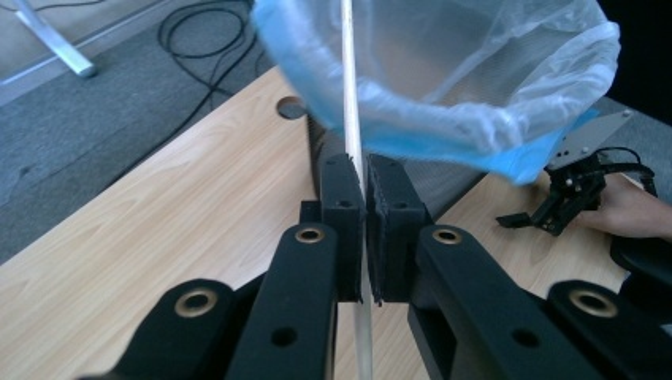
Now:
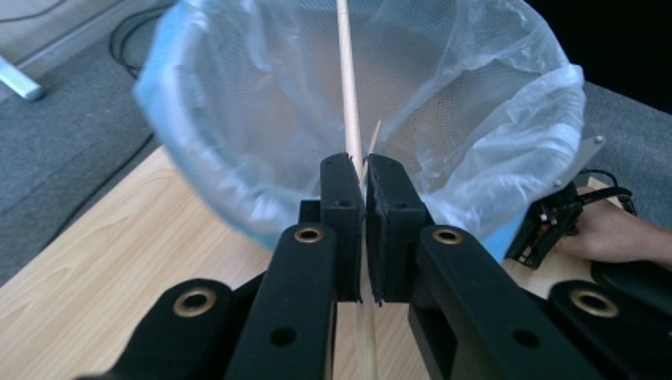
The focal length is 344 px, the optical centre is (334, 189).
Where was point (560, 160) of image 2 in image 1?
[596, 90]
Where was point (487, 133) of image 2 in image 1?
[529, 84]
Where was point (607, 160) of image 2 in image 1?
hidden
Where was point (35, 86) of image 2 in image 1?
[89, 64]
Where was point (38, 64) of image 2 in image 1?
[93, 45]
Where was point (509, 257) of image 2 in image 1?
[532, 224]
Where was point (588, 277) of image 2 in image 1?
[606, 253]
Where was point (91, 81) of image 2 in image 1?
[138, 64]
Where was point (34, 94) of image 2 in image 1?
[87, 71]
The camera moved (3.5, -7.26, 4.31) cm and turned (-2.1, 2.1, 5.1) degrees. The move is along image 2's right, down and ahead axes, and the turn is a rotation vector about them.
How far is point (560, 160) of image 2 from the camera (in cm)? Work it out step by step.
Same point in image 1: (596, 90)
Lens distortion: small
Without the rotation = (596, 90) rotated by (2.1, -2.1, -5.1) degrees = (570, 57)
Shift in y = 57 - 160 = -103 px
Pixels from centre = 57 - 189 = -132 px
Depth = (focal length × move down - pixels from centre × move ahead) / shift = (344 × (-7.26) - (-132) × 4.31) / (-103) = (-2497.44 - (-568.92)) / (-103) = -1928.52 / (-103) = 18.7 cm
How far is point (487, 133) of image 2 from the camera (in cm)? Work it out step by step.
Same point in image 1: (529, 84)
Lens distortion: small
Without the rotation = (529, 84) rotated by (2.1, -2.1, -5.1) degrees = (505, 56)
Shift in y = 56 - 133 = -77 px
Pixels from centre = 56 - 189 = -133 px
Depth = (focal length × move down - pixels from centre × move ahead) / shift = (344 × (-7.26) - (-133) × 4.31) / (-77) = (-2497.44 - (-573.23)) / (-77) = -1924.21 / (-77) = 25.0 cm
